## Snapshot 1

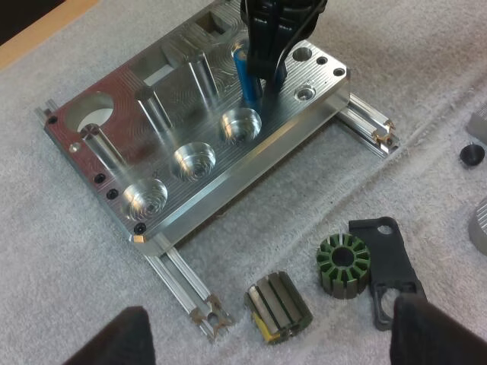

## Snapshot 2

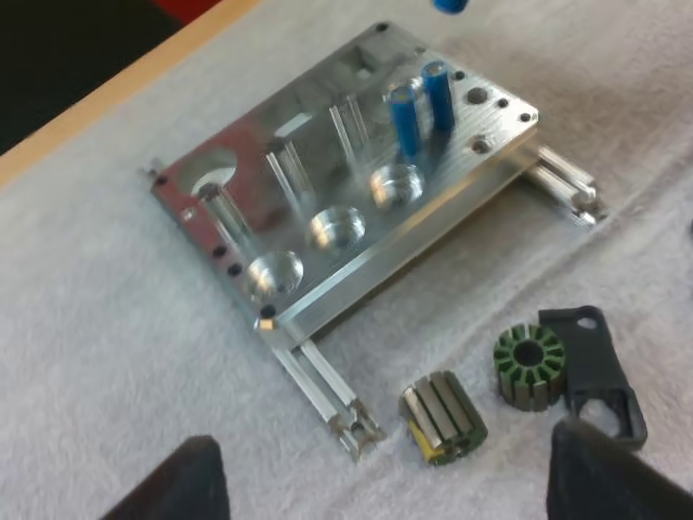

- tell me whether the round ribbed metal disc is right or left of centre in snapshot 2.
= right
